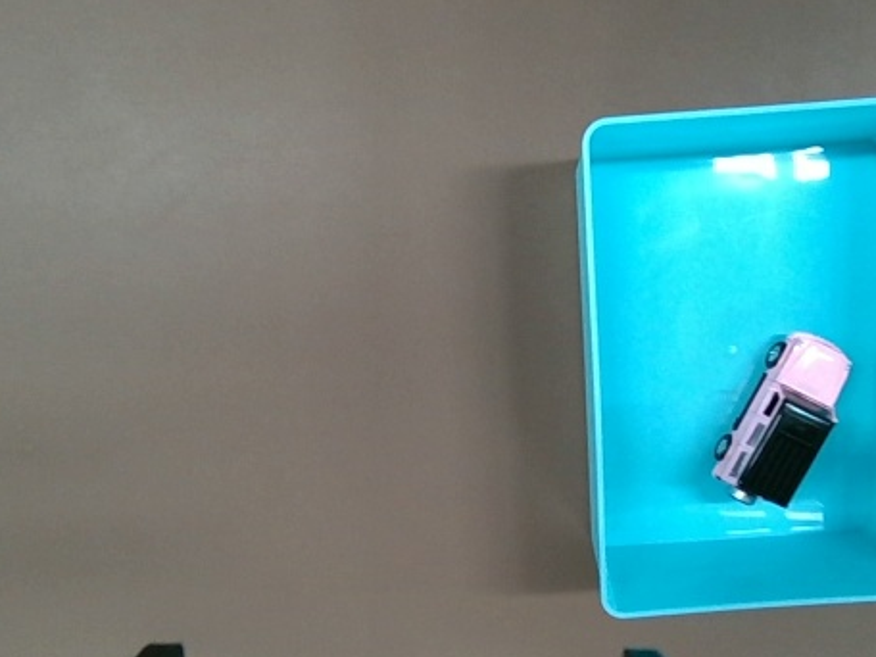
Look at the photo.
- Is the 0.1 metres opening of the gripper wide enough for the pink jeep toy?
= yep
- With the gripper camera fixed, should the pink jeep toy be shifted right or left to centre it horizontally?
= left
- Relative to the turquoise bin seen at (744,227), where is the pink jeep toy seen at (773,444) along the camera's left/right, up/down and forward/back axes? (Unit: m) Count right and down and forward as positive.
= [0.012, 0.159, -0.021]
